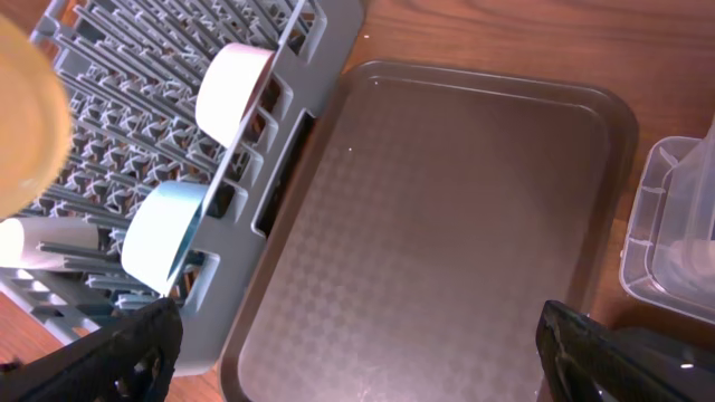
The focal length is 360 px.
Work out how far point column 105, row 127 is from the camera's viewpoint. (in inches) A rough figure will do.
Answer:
22
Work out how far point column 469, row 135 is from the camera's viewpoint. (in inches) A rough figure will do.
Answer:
14
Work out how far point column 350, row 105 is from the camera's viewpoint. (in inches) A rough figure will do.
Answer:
17
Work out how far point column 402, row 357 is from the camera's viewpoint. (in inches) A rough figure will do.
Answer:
13
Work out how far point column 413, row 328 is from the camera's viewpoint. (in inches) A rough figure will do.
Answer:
13
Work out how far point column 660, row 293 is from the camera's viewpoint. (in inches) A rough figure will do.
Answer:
11
